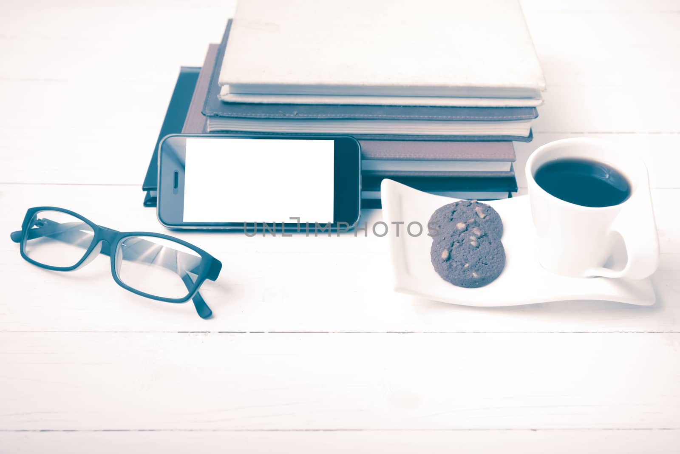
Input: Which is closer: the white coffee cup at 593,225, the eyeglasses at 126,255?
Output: the white coffee cup
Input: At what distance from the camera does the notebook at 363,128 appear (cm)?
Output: 46.9 cm
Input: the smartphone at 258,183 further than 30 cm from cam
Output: yep
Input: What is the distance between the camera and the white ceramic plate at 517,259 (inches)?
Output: 17.4 in
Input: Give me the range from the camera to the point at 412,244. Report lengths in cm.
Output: 43.9 cm
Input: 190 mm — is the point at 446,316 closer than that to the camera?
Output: nope
